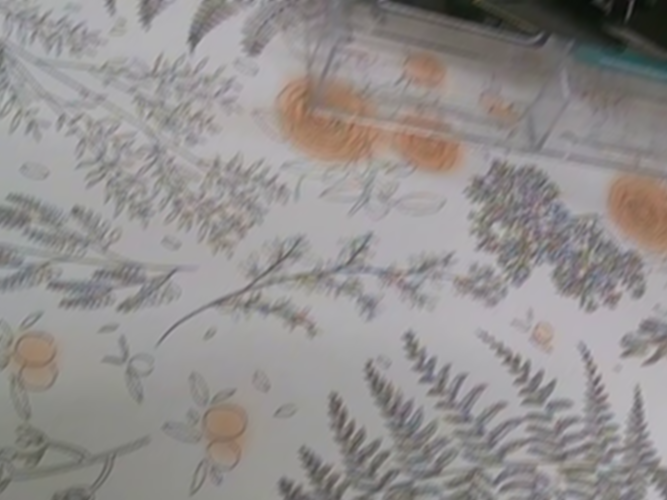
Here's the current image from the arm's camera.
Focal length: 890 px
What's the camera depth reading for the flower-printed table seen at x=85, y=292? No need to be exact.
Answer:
29cm.
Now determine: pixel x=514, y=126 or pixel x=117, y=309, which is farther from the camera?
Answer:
Pixel x=514, y=126.
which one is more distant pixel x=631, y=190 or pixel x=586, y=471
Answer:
Pixel x=631, y=190.
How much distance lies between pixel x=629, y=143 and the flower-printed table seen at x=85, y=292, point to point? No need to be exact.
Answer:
25cm.
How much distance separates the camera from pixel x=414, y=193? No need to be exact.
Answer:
35cm.
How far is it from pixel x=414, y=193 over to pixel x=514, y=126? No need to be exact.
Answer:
7cm.
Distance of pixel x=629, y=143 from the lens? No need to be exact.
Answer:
40cm.
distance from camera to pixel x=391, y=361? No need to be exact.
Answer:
31cm.
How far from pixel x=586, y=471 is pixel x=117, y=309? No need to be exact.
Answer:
17cm.
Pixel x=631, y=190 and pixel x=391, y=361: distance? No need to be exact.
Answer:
15cm.
